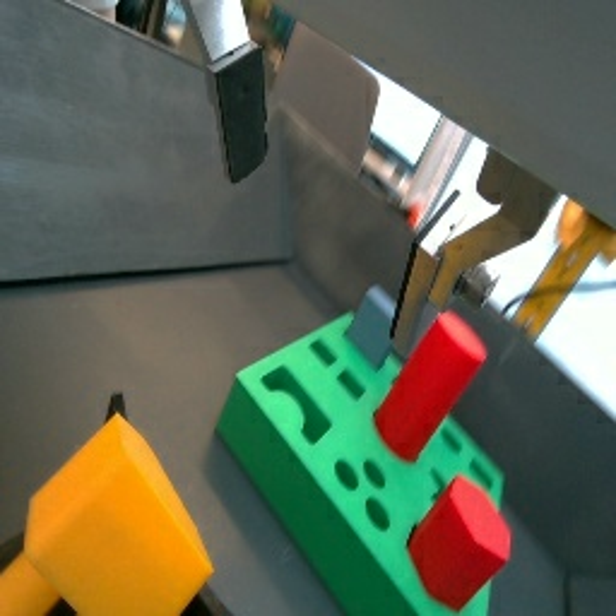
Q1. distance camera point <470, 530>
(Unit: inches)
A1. 9.7 inches

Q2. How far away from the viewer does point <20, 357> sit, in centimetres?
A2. 27.7 centimetres

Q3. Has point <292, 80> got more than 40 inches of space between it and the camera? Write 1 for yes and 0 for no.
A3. 1

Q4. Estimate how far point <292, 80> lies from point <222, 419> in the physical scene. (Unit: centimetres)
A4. 145.9 centimetres

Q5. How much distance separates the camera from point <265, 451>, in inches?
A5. 11.9 inches

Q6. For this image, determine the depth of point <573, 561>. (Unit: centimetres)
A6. 45.1 centimetres

